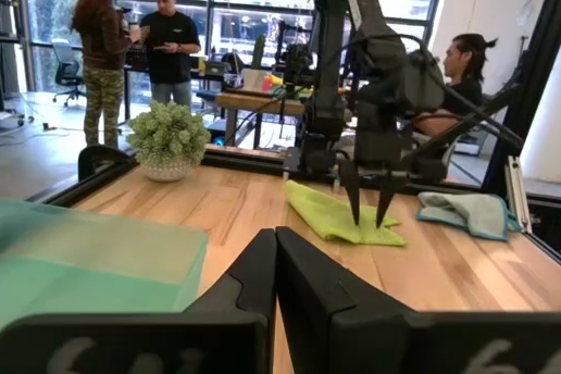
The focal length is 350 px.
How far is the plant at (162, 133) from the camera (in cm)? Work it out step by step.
True span ≈ 13.5 cm
Edges: (134, 132), (210, 136)
Apparent span = sqrt((210 - 134)^2 + (136 - 132)^2) = 76 px
Depth = focal length * true span / apparent span = 350 * 13.5 / 76 = 62.2 cm
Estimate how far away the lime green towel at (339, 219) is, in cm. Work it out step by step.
True span ≈ 17.8 cm
Edges: (291, 204), (404, 240)
Apparent span = sqrt((404 - 291)^2 + (240 - 204)^2) = 119 px
Depth = focal length * true span / apparent span = 350 * 17.8 / 119 = 52.4 cm
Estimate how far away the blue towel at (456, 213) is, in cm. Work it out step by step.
True span ≈ 16.7 cm
Edges: (420, 209), (516, 220)
Apparent span = sqrt((516 - 420)^2 + (220 - 209)^2) = 97 px
Depth = focal length * true span / apparent span = 350 * 16.7 / 97 = 60.3 cm
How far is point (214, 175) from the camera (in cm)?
71.9
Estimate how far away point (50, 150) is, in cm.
338.1
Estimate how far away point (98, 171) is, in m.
0.63
